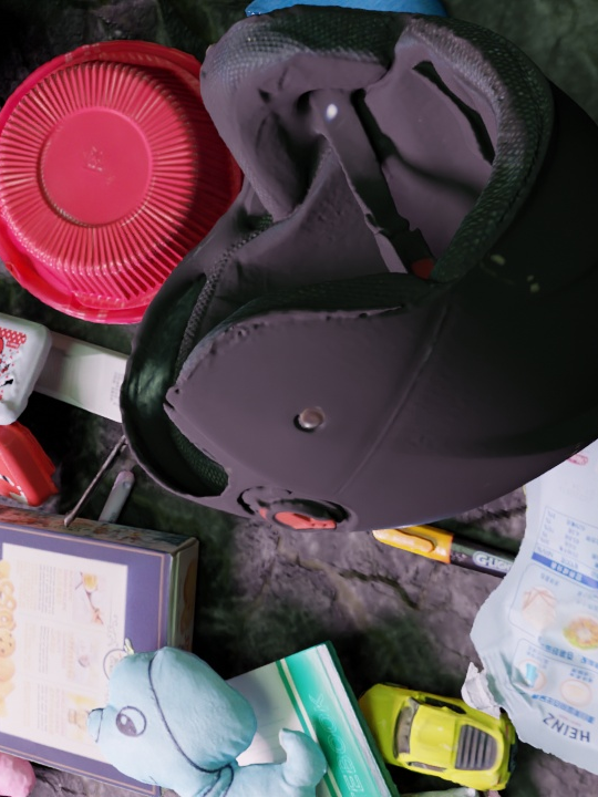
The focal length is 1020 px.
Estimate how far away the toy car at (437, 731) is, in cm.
59.3
